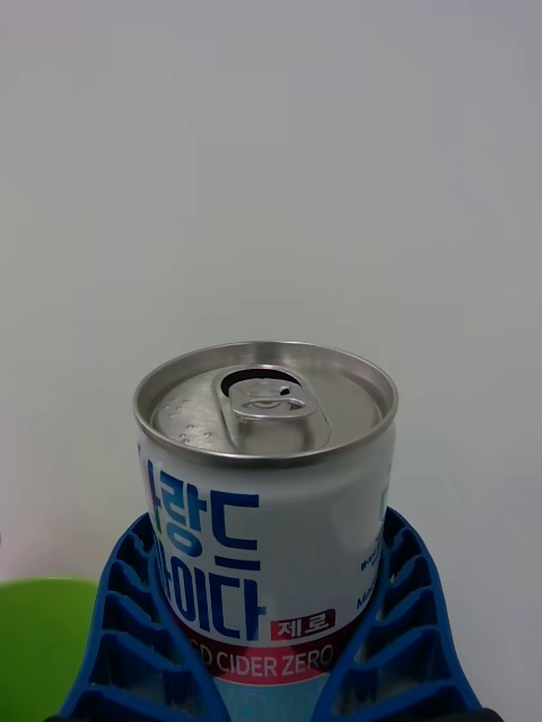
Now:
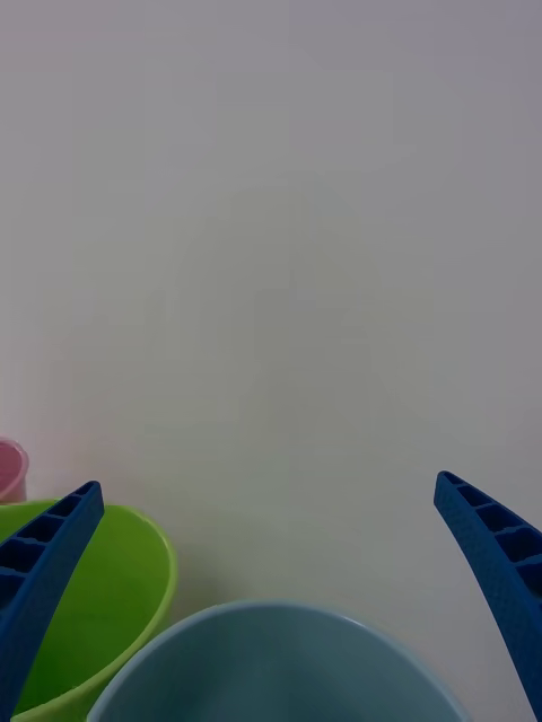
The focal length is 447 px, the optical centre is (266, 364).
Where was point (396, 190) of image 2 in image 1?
[352, 263]
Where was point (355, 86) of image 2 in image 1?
[310, 169]
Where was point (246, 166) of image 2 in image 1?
[210, 238]
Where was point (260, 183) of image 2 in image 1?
[223, 254]
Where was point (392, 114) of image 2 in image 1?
[345, 195]
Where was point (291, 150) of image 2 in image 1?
[253, 225]
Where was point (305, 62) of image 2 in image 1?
[264, 146]
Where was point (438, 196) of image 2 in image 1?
[390, 270]
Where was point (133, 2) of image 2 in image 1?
[101, 86]
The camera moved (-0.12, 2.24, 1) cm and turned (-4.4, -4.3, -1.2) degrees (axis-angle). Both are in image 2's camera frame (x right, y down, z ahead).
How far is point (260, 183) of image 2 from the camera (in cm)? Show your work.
Match in image 1: (223, 254)
Lens distortion: small
Without the rotation = (223, 254) rotated by (4.4, 4.3, 1.2) degrees = (259, 217)
Shift in y = 217 - 183 = 34 px
Pixels from centre = 217 - 364 = -147 px
Depth = (focal length * move down - pixels from centre * move ahead) / shift = (447 * 2.24 - (-147) * 1) / 34 = (1001.28 - (-147)) / 34 = 1148.28 / 34 = 33.8 cm
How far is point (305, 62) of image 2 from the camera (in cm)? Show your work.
Match in image 1: (264, 146)
Lens distortion: too large to triangulate
Depth: about 30.4 cm
